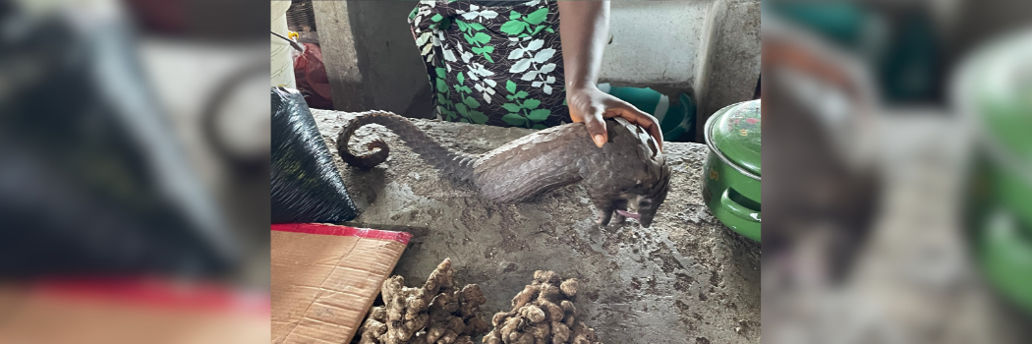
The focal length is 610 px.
distance from camera to the pot lid seen at (737, 136): 82.1 cm
3D distance between the pot lid seen at (737, 136) and the pangolin seen at (541, 164): 29.8 cm
